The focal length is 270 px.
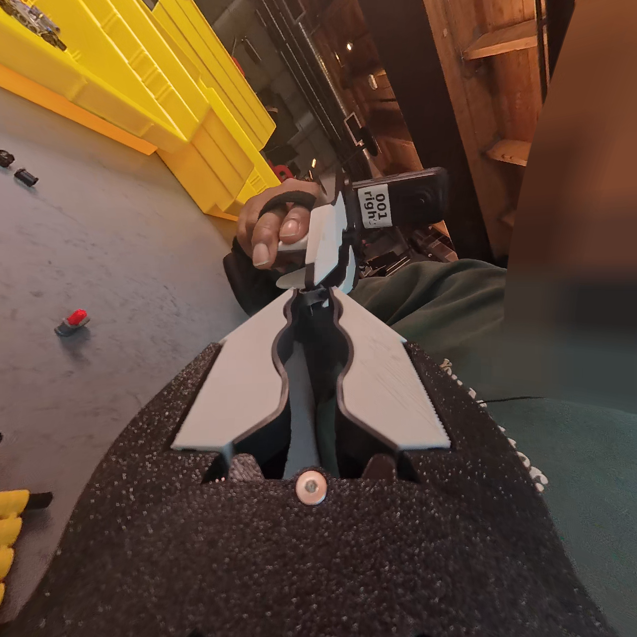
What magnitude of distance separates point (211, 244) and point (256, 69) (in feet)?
18.99

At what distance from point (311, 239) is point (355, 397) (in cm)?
11.1

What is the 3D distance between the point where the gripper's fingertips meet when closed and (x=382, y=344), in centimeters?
6.6

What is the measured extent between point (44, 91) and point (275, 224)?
0.22 metres

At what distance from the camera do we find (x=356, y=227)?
244 millimetres

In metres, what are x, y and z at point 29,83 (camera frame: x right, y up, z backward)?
(-0.216, 0.176, -0.200)

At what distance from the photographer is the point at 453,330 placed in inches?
11.92

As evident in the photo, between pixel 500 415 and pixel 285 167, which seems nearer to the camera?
pixel 500 415

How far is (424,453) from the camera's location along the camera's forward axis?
0.06 metres

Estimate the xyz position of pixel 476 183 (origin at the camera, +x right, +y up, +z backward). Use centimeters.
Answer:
(235.0, 200.6, -396.5)

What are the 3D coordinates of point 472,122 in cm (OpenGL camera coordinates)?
(203.4, 258.4, -352.0)

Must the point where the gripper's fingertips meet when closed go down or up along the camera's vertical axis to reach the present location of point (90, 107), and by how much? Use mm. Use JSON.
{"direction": "up", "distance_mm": 165}

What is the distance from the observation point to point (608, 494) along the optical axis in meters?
0.17

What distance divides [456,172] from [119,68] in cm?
457.5

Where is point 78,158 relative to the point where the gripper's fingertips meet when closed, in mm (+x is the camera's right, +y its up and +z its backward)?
(-202, 120, -72)

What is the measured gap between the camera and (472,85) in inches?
129.22

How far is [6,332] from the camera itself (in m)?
0.12

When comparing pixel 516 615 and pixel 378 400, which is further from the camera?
pixel 378 400

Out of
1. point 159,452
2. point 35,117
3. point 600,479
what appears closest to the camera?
point 159,452

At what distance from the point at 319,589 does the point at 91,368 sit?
15.2 cm

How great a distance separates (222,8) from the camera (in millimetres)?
3911

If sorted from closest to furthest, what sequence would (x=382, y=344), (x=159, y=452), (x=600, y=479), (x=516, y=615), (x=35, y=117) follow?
(x=516, y=615)
(x=159, y=452)
(x=382, y=344)
(x=600, y=479)
(x=35, y=117)

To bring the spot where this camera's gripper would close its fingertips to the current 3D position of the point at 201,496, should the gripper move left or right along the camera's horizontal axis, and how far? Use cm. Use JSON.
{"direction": "left", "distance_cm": 2.2}

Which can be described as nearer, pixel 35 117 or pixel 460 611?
pixel 460 611

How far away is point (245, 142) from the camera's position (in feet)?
1.75

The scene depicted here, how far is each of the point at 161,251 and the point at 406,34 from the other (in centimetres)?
438.8

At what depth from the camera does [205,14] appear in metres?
3.71
